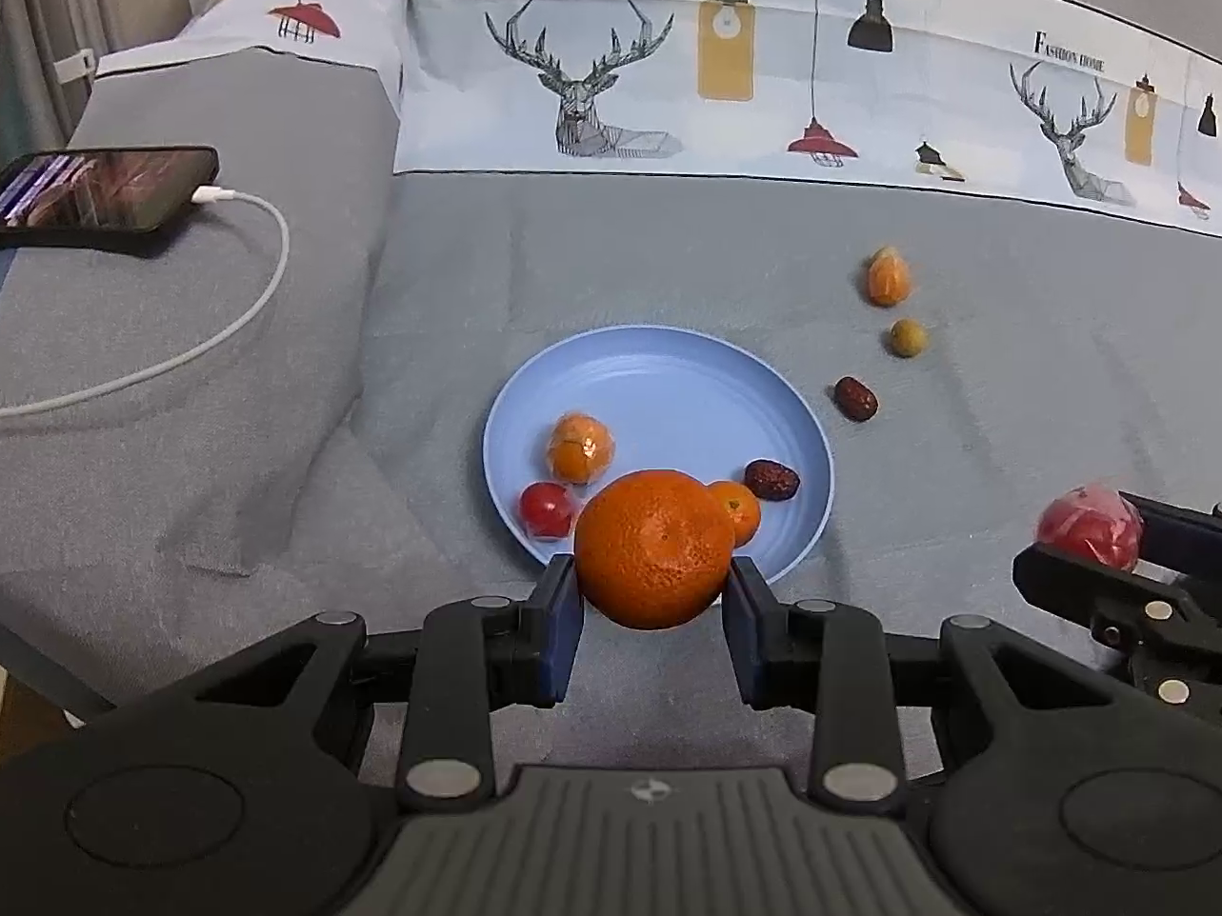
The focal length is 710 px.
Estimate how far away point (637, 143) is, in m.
0.671
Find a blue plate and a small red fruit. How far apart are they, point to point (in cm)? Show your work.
Blue plate: at (669, 380), depth ≈ 45.9 cm
Small red fruit: at (547, 508), depth ≈ 36.0 cm
Offset in the image plane ≈ 9.4 cm
Depth offset = 45.9 − 36.0 = 9.9 cm
Total distance = √(offset in the image plane² + depth offset²) = √(9.4² + 9.9²) = 13.7 cm
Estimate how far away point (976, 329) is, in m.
0.547
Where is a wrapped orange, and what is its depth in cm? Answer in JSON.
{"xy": [888, 277], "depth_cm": 54.1}
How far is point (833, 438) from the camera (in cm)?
45.4
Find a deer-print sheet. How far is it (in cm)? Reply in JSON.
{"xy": [773, 80], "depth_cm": 70.8}
